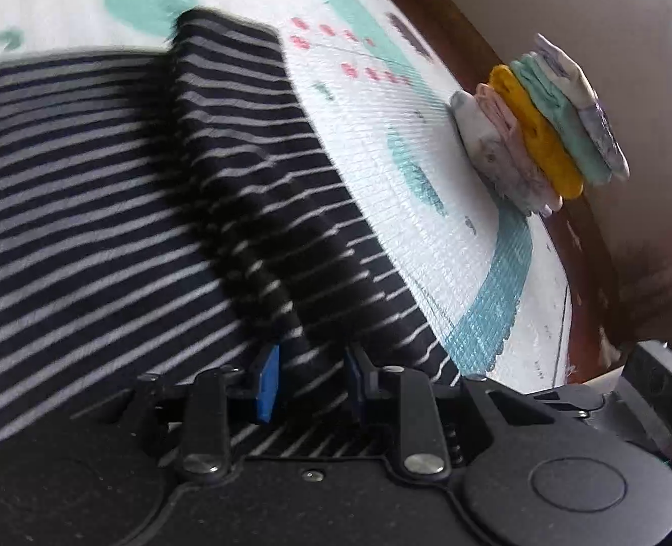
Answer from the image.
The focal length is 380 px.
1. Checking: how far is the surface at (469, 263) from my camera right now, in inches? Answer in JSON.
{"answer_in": 14.5}
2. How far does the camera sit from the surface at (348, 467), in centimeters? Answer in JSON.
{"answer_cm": 6.2}
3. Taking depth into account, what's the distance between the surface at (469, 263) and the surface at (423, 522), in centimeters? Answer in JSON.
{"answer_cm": 34.5}
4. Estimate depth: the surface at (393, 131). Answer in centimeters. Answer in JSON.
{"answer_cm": 37.3}
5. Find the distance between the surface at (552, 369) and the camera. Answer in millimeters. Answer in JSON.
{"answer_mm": 447}
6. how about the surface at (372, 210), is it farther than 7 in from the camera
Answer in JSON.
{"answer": true}
